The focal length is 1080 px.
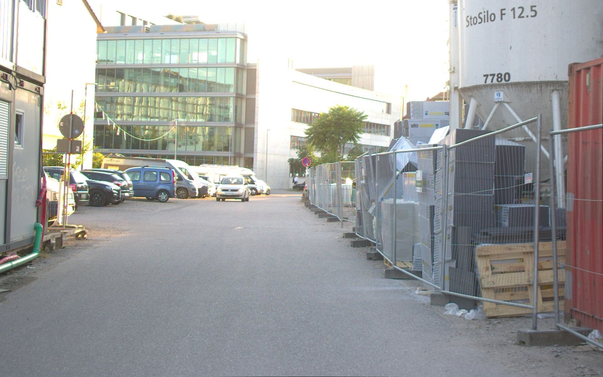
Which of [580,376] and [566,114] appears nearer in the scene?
[580,376]

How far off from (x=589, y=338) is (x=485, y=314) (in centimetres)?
170

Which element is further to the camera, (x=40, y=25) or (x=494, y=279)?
(x=40, y=25)

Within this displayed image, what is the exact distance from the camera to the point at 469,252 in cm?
1280

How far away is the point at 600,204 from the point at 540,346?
5.26 ft

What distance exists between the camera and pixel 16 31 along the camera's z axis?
643 inches

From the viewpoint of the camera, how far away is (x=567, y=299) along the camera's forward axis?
11.7 m

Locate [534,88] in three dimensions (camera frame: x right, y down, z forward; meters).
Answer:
(3.05, -1.24, 13.98)

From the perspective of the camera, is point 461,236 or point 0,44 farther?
point 0,44

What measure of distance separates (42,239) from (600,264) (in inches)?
438

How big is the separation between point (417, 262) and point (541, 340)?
6.54m

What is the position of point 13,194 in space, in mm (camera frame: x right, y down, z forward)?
(-4447, 148, 16754)

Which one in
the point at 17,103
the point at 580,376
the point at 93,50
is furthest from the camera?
the point at 93,50

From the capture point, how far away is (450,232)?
13.6 m

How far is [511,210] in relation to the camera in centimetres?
1370

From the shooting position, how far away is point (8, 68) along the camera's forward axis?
629 inches

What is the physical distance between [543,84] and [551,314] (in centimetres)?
351

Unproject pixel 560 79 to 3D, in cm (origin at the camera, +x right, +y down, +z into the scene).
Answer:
(336, -134, 1385)

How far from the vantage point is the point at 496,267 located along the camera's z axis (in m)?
11.7

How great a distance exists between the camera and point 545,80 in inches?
548

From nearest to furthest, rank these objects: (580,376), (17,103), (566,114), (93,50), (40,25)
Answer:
(580,376) < (566,114) < (17,103) < (40,25) < (93,50)

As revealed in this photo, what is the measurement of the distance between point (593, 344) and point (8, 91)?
9790 millimetres

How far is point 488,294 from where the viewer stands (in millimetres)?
11735
